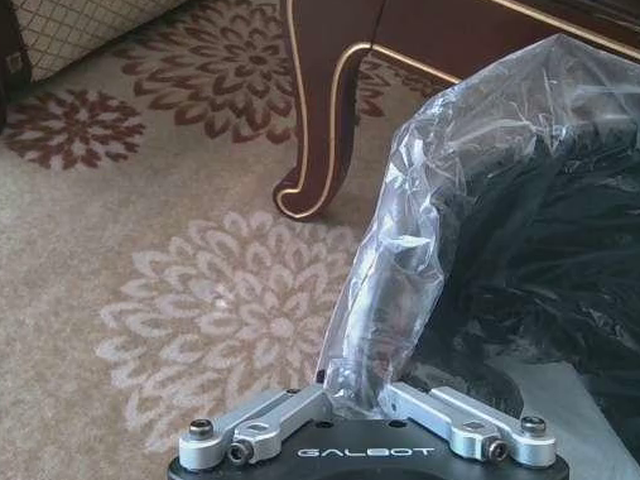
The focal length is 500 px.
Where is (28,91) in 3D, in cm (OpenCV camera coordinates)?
(-50.4, -25.6, 87.0)

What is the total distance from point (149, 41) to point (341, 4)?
2.125 ft

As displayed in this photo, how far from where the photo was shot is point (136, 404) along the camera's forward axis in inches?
21.82

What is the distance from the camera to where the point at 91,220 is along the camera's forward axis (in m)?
0.713

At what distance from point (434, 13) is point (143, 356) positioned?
0.502m

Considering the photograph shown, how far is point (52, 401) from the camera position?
53.8 cm

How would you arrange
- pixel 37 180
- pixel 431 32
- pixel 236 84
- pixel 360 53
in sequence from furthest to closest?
pixel 236 84 > pixel 37 180 > pixel 360 53 > pixel 431 32

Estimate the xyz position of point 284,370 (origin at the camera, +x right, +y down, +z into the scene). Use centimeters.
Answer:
(-4.4, 16.5, 61.8)

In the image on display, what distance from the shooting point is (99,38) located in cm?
90.3

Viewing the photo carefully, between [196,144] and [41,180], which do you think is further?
[196,144]

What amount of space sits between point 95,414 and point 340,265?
382 millimetres

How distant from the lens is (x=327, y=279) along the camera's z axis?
0.729m

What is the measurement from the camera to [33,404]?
0.531 m

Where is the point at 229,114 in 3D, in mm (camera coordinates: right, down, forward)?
(-169, -234, 942)

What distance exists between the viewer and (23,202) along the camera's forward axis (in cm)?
71.1

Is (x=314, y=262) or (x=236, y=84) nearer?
(x=314, y=262)

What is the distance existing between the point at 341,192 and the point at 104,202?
377 mm

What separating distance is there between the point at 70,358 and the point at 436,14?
552 mm

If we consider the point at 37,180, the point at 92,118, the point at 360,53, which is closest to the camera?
the point at 360,53

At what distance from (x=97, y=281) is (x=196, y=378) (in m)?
0.192

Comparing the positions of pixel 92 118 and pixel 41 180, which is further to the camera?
pixel 92 118

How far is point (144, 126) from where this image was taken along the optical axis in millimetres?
872

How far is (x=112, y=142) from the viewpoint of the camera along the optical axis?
830mm
